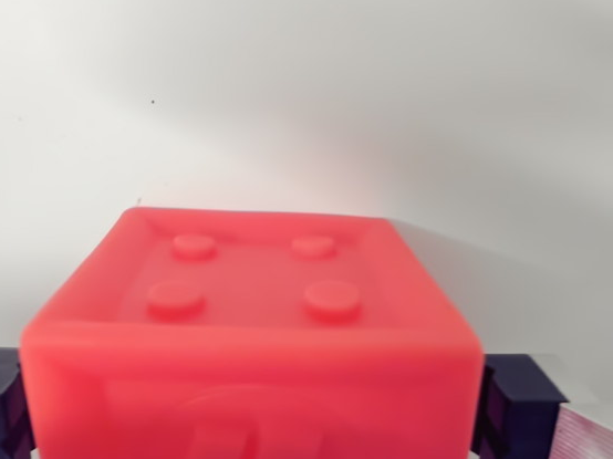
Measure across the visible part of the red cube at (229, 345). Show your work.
Actual size: about 5.6 cm
Edge pixels: (21, 345), (479, 345)
Apparent size = 479 - 21 = 458 px
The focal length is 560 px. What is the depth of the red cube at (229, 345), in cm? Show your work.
Distance = focal length * actual size / apparent size = 560 * 5.6 / 458 = 6.8 cm
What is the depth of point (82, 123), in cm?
10.8
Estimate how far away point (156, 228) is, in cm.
10.5
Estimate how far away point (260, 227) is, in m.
0.104
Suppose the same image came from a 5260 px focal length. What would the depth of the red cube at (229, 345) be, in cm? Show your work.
Distance = focal length * actual size / apparent size = 5260 * 5.6 / 458 = 64.3 cm
